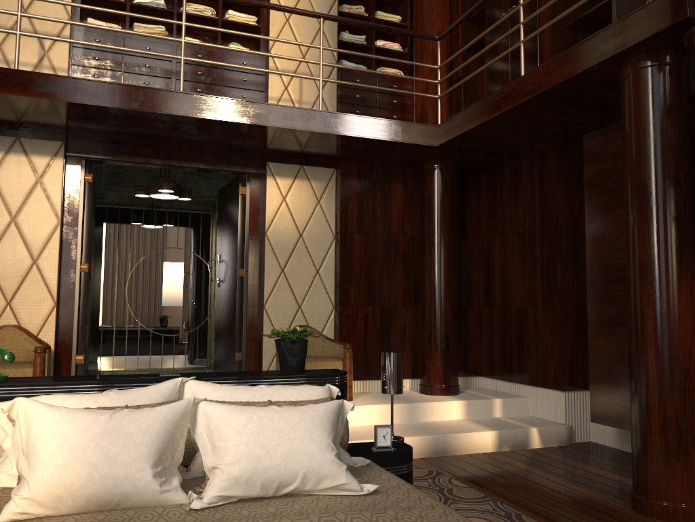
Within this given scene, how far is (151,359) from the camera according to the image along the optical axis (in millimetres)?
6275

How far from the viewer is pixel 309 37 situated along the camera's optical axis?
511 cm

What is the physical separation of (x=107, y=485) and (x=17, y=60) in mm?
3072

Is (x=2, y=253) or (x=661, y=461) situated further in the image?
(x=2, y=253)

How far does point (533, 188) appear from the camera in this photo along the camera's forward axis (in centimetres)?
476

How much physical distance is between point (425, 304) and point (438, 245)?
0.50m

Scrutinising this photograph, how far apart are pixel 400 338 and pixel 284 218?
140 centimetres

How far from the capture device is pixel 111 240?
623cm

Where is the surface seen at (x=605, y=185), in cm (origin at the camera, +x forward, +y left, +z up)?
(364, -156, 45)

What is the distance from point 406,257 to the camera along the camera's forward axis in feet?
17.0

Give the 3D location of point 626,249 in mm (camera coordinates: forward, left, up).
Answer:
(2999, -1392, 59)

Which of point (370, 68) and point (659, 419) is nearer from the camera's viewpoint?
point (659, 419)

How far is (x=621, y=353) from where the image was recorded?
11.4 ft

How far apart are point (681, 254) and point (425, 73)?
3.33 m

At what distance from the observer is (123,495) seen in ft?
5.28

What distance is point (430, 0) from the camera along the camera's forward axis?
18.5ft

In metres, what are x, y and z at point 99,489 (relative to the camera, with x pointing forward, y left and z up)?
(1.59, 0.65, -0.60)

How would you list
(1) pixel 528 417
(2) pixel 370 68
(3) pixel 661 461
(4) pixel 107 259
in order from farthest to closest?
1. (4) pixel 107 259
2. (2) pixel 370 68
3. (1) pixel 528 417
4. (3) pixel 661 461

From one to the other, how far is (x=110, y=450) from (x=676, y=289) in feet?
8.20

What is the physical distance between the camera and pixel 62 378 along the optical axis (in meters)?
2.35

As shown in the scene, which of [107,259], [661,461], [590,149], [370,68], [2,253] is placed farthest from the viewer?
[107,259]

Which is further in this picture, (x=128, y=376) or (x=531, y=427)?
(x=531, y=427)

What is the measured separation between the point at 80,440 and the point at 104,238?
16.3ft
